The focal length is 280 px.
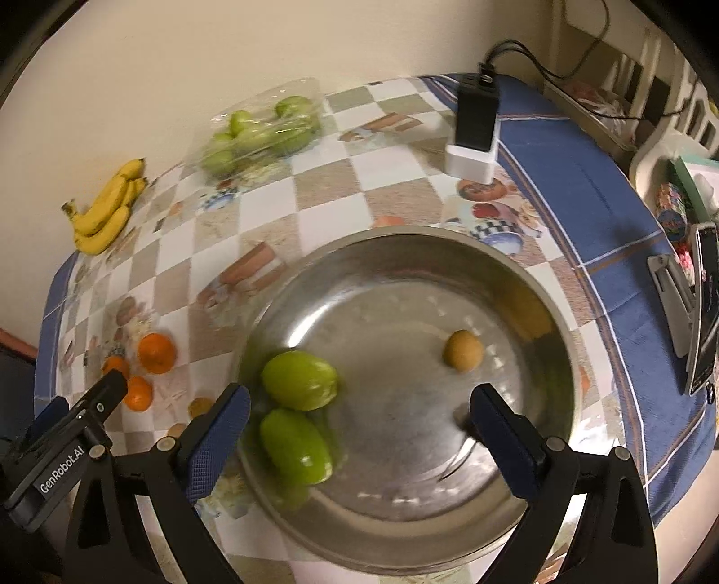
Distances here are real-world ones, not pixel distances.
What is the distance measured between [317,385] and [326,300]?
69mm

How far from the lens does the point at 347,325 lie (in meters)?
0.20

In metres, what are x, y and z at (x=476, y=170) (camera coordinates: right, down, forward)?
(0.111, -0.130, 0.218)

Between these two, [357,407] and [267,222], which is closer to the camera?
[357,407]

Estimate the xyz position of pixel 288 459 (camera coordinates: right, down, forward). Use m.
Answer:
(-0.043, 0.094, 0.150)

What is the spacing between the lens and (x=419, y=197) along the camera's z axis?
23.4 cm

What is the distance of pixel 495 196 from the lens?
0.727ft

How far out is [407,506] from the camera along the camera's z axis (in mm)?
150

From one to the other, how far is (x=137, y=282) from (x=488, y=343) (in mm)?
399

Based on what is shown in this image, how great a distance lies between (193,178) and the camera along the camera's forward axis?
0.33 m

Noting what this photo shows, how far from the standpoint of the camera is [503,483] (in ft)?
0.46

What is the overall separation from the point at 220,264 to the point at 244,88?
1.004ft

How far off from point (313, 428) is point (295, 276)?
104 millimetres

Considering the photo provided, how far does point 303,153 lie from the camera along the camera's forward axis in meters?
0.29

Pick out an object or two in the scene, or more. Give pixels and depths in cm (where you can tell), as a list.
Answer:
- dark fruit [463,421]: 16.4 cm
- stand [673,307]
- steel bowl [404,234]: 18.5 cm
- tan fruit [463,356]: 16.1 cm
- white block [469,163]: 21.5 cm

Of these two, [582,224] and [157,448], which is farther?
[582,224]

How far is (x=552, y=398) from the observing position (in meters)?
0.14

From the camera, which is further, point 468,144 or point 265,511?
point 468,144
